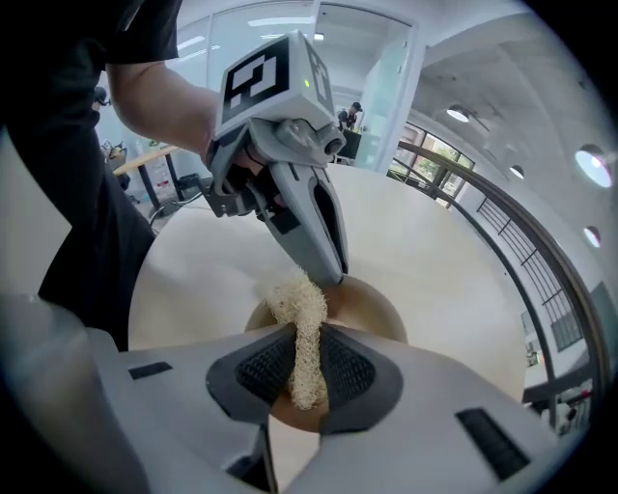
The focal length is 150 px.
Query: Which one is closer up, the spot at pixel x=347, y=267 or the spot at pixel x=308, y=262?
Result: The spot at pixel x=308, y=262
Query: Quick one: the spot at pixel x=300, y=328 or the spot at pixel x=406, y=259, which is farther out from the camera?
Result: The spot at pixel x=406, y=259
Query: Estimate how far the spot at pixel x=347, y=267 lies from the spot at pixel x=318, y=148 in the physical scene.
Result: 11 cm
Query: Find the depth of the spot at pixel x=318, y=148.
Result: 10 cm
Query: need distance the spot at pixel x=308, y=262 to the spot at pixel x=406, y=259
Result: 22 cm
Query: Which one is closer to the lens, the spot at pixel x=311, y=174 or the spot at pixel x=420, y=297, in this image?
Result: The spot at pixel x=311, y=174
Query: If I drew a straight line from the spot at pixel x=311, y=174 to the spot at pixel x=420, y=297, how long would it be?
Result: 23 cm
